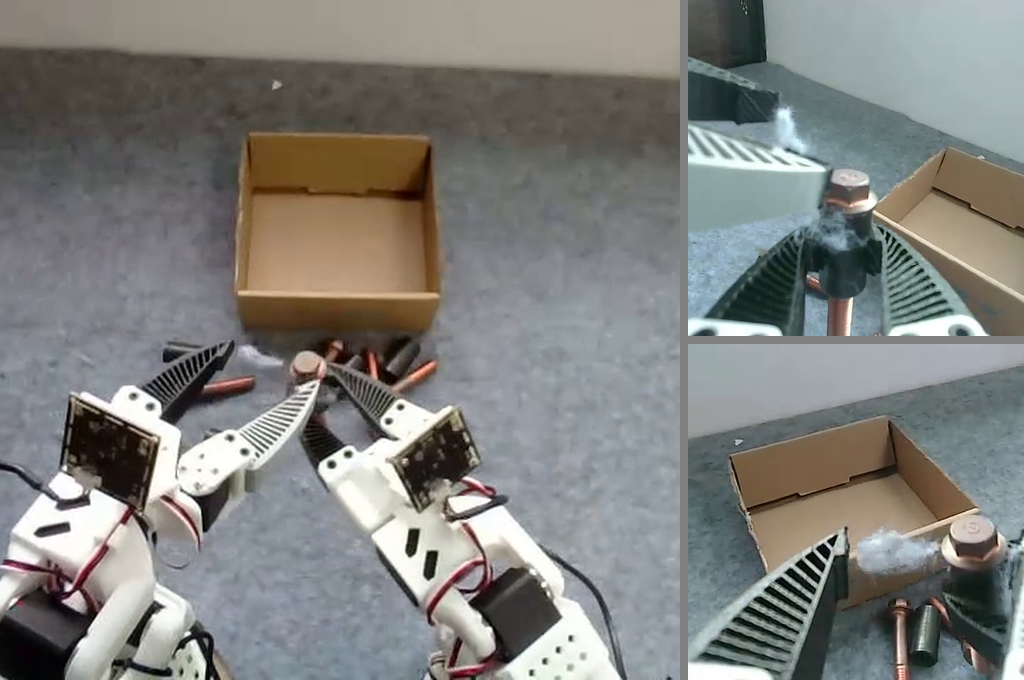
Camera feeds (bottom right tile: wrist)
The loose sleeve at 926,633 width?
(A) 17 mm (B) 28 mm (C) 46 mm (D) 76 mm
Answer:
A
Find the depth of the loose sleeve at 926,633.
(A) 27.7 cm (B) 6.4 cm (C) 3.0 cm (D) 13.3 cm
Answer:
A
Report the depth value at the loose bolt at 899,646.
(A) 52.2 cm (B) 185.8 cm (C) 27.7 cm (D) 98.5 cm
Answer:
C
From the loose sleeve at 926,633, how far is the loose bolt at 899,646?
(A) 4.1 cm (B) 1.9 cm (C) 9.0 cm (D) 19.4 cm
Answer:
B
